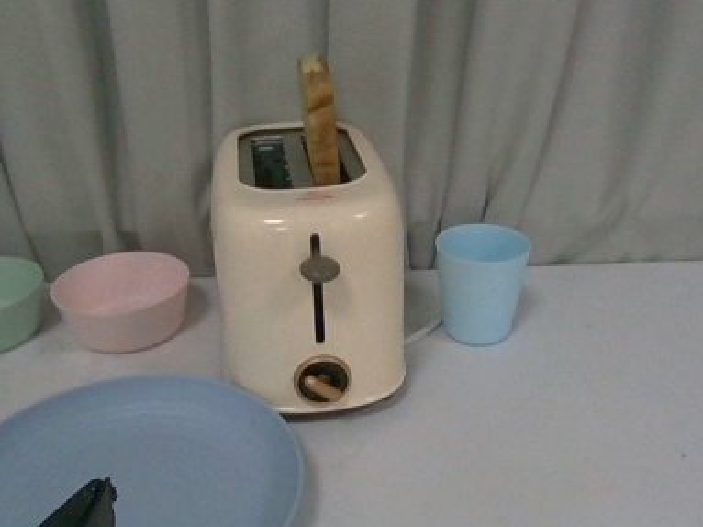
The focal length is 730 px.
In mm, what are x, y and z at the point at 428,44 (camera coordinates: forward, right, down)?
(621, 63, -180)

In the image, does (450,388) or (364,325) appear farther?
(450,388)

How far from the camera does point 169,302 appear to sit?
0.61 metres

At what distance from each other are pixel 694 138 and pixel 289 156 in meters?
0.37

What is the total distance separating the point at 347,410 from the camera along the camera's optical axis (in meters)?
0.54

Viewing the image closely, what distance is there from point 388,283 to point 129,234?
1.012 feet

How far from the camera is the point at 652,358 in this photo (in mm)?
600

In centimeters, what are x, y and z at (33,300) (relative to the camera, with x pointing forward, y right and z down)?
(62.0, -27.5, 3.2)

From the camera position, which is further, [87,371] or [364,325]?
[87,371]

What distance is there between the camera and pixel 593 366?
1.935ft

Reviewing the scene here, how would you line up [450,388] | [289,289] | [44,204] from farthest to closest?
[44,204], [450,388], [289,289]

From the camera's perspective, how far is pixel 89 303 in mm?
653

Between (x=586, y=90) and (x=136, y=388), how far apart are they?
1.466ft

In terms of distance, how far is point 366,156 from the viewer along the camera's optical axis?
1.821ft

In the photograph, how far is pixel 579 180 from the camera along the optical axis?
690mm

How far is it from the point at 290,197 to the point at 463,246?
20.8cm

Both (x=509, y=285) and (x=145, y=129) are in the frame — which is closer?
(x=509, y=285)

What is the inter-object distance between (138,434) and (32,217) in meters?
0.29

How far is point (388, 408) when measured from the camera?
0.54 m

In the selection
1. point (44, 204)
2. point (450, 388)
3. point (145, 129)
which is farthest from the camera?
point (44, 204)

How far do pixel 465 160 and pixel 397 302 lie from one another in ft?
0.67

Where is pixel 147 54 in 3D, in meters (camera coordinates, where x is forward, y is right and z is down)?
(0.599, -0.165, -0.169)

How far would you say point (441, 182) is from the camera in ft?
2.23
